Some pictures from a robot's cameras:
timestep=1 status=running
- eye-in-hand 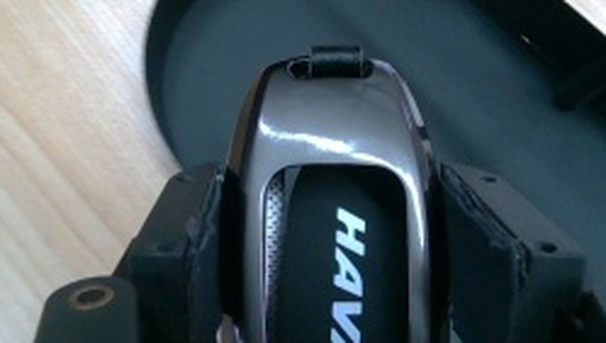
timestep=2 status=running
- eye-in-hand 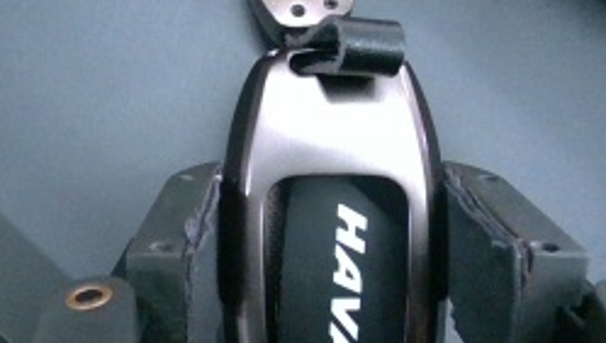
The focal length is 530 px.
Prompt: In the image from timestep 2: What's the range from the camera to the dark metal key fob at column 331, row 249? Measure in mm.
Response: Approximately 84 mm

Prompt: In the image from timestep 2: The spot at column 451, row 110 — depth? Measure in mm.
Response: Approximately 122 mm

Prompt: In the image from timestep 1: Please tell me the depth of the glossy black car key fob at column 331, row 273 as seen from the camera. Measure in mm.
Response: Approximately 87 mm

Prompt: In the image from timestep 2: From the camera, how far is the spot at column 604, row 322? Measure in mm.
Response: Approximately 62 mm

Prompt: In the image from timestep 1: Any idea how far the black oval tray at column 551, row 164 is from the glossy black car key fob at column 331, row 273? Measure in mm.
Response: Approximately 166 mm

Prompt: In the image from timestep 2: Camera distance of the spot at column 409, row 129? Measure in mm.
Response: Approximately 91 mm

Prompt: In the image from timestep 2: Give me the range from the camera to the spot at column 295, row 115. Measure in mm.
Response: Approximately 90 mm

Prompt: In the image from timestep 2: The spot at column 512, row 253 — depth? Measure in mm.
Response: Approximately 69 mm

